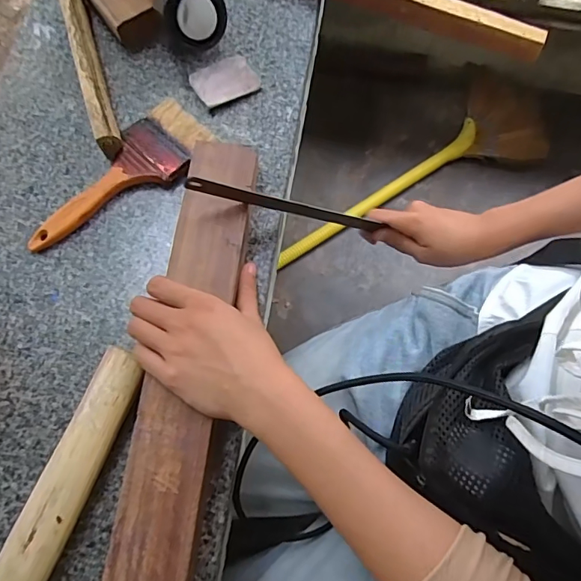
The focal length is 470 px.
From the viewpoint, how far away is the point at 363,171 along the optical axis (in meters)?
1.165

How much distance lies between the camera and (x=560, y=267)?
0.389 metres

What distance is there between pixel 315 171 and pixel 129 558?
38.29 inches

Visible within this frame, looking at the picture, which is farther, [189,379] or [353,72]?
[353,72]

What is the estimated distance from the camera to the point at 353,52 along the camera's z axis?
3.797 ft

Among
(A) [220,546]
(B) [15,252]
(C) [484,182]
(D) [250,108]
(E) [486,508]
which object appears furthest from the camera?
(C) [484,182]

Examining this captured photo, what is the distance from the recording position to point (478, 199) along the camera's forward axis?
1.118 metres

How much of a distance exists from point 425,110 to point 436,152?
108 millimetres

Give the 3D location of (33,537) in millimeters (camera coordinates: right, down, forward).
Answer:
(-173, 166, 317)

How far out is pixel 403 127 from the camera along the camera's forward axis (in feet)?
3.813

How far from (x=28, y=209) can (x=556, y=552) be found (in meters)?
0.480

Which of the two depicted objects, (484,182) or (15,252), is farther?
(484,182)

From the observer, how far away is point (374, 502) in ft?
0.907

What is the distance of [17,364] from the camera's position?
38.2cm

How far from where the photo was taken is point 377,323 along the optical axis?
0.455m

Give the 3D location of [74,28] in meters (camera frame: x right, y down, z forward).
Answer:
(-0.205, -0.248, 0.447)

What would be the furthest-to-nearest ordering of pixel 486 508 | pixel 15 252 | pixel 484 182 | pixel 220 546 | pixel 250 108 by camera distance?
1. pixel 484 182
2. pixel 250 108
3. pixel 15 252
4. pixel 220 546
5. pixel 486 508

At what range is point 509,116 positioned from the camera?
1156 millimetres

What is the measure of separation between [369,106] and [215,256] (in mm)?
923

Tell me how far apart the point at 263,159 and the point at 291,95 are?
7.9 cm

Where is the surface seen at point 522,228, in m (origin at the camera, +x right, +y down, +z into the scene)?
(0.210, -0.056, 0.426)

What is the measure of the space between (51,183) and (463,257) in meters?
0.393

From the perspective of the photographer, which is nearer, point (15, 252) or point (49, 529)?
point (49, 529)
